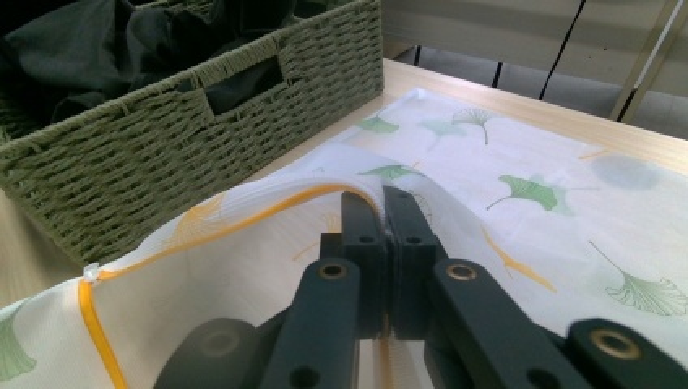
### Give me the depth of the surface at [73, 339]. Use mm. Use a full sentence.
In this image, the depth of the surface at [73, 339] is roughly 184 millimeters.

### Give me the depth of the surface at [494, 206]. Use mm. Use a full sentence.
In this image, the depth of the surface at [494, 206] is roughly 293 millimeters.

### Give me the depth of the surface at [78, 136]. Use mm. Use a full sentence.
In this image, the depth of the surface at [78, 136] is roughly 240 millimeters.

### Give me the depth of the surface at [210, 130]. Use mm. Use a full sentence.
In this image, the depth of the surface at [210, 130] is roughly 309 millimeters.

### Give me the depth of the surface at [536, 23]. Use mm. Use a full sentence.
In this image, the depth of the surface at [536, 23] is roughly 1185 millimeters.

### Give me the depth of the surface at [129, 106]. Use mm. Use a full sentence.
In this image, the depth of the surface at [129, 106] is roughly 257 millimeters.

